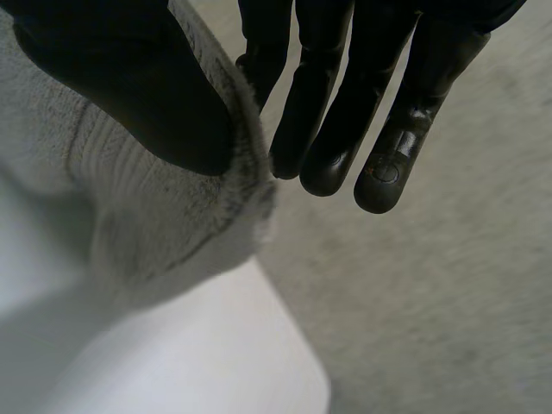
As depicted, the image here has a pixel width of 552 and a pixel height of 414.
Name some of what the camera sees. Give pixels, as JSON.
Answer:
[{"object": "towel", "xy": [165, 224]}]

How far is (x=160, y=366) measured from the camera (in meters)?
0.381

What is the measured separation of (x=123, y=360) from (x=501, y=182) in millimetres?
630

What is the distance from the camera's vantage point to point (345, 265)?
68.2cm

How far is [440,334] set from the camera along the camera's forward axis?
0.646 m

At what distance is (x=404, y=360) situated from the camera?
2.206ft

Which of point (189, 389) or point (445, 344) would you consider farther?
point (445, 344)

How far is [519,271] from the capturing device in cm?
59.2

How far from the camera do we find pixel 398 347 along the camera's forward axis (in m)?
0.673

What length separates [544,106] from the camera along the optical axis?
551 mm

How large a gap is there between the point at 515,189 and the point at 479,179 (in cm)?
5.9

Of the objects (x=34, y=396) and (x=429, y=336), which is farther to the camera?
(x=429, y=336)

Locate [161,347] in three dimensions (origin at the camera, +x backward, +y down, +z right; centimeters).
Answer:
(-39.6, 16.7, -13.0)

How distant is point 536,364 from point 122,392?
2.244 ft

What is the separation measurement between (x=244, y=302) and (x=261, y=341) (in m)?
0.073

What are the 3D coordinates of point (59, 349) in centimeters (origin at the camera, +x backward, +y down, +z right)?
(-30.2, 13.1, -19.1)

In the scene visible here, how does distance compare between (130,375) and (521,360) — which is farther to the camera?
(521,360)

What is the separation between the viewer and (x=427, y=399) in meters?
0.669
